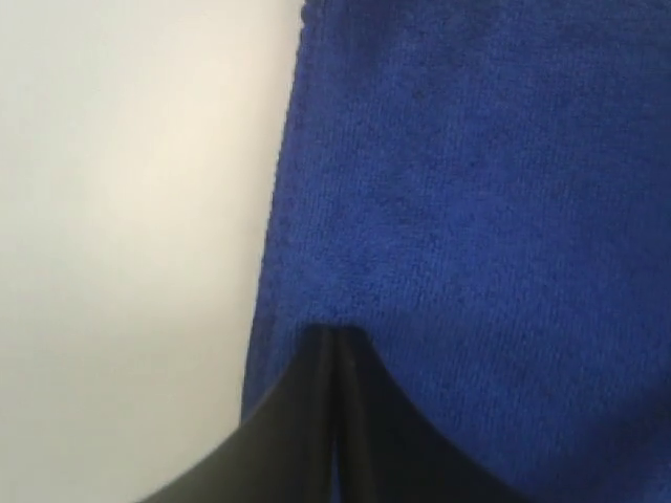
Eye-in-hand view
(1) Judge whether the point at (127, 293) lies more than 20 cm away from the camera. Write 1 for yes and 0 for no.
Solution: 0
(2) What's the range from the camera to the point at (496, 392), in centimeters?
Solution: About 11.7 cm.
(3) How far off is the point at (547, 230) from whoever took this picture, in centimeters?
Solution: About 11.6 cm.
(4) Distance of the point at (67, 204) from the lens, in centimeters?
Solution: About 12.4 cm.
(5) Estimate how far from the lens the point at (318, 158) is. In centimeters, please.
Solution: About 11.1 cm.
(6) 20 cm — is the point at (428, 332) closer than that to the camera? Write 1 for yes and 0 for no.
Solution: 1
